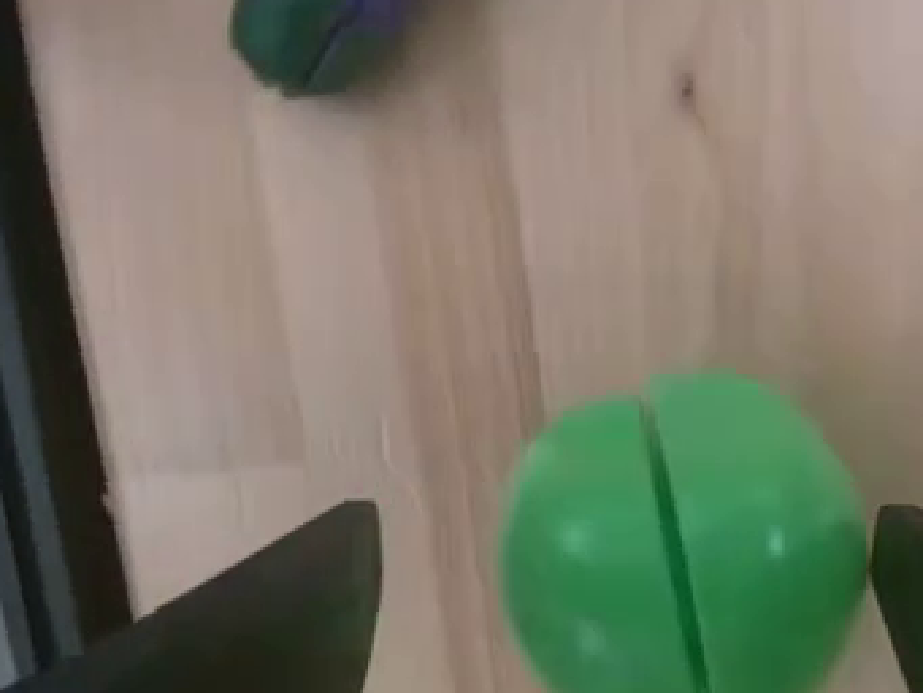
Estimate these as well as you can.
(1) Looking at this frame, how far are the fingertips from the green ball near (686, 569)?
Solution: roughly 0.5 centimeters
